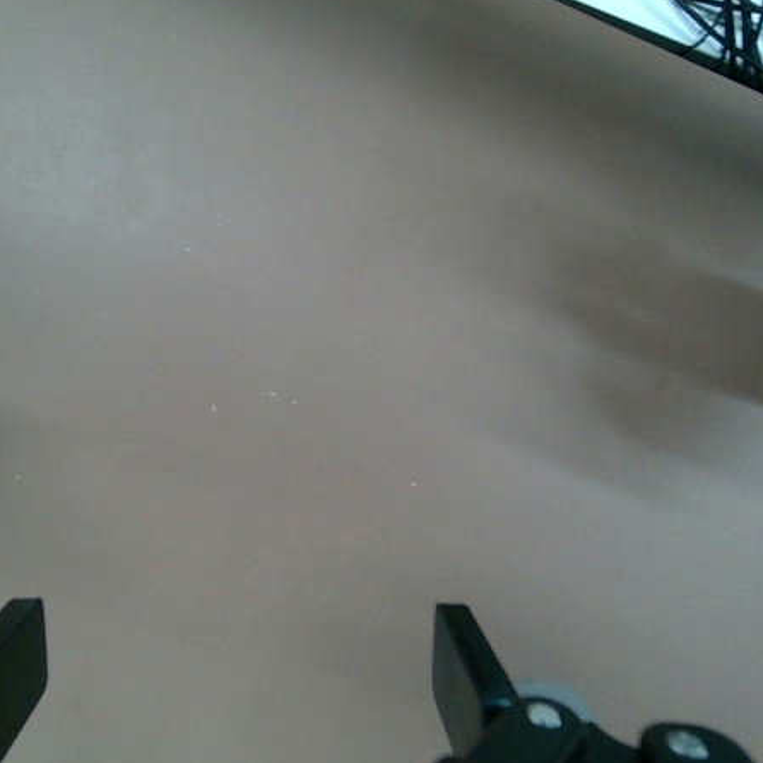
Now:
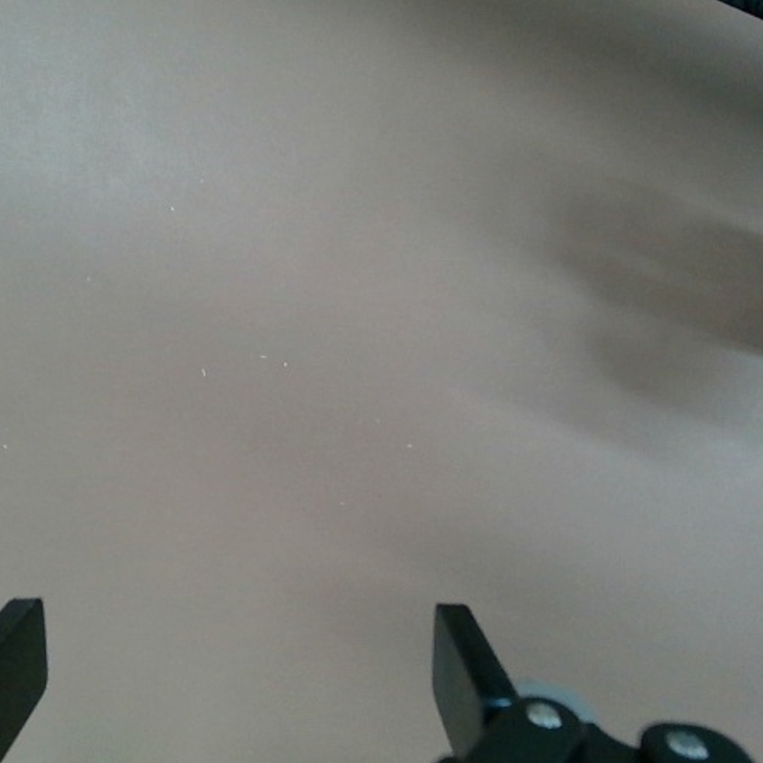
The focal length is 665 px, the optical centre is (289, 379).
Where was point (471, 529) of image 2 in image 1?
[473, 568]
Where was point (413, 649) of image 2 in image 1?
[414, 688]
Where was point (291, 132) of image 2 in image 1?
[304, 181]
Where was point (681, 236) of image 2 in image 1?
[676, 287]
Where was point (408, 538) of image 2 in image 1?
[410, 575]
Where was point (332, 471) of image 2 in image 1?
[337, 508]
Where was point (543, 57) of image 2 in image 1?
[543, 116]
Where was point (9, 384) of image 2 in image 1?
[24, 415]
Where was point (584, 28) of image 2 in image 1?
[582, 91]
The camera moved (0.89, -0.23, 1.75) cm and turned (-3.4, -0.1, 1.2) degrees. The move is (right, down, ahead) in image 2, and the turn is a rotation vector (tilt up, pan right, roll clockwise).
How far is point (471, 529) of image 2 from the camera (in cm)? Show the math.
Match in image 1: (473, 568)
Lens distortion: small
Without the rotation = (473, 568) rotated by (3.4, 0.1, -1.2) degrees = (475, 522)
Disparity in y = 522 - 529 = -7 px, too small to triangulate
Estimated depth ≈ 59.8 cm
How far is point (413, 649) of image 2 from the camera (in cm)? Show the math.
Match in image 1: (414, 688)
Lens distortion: small
Without the rotation = (414, 688) rotated by (3.4, 0.1, -1.2) degrees = (418, 639)
Disparity in y = 639 - 649 = -10 px
Pixels from centre = 639 - 379 = 260 px
Depth = (focal length × move down - pixels from centre × move ahead) / disparity = (665 × (-0.23) - 260 × 1.75) / (-10) = (-152.95 - 455) / (-10) = -607.95 / (-10) = 60.8 cm
